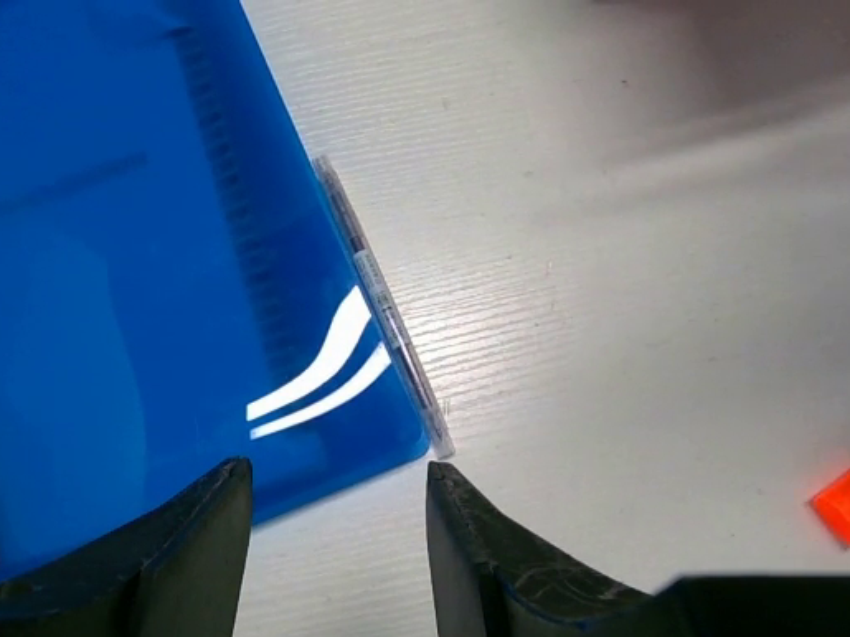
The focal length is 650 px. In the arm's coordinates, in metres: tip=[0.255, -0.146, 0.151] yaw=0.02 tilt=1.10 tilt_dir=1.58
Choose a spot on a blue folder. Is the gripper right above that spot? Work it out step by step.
Blue folder: at (98, 263)
Where the gripper would land: (340, 506)
Error right in the image: about -0.110 m
Error up in the image: about 0.105 m
Image right, in the arm's axes = (cos(yaw), sin(yaw)) = (cos(0.02), sin(0.02)) = (1.000, 0.020)
Image up, in the arm's axes = (-sin(yaw), cos(yaw)) = (-0.020, 1.000)
Move = error right * image right + error up * image up = -0.110 * (1.000, 0.020) + 0.105 * (-0.020, 1.000) = (-0.112, 0.103) m
New position = tip + move = (0.255, -0.146) + (-0.112, 0.103) = (0.143, -0.043) m
Distance to move = sqrt((-0.112)^2 + 0.103^2) = 0.152 m
Lined up (within 0.02 m)? 0.152 >= 0.02, so no
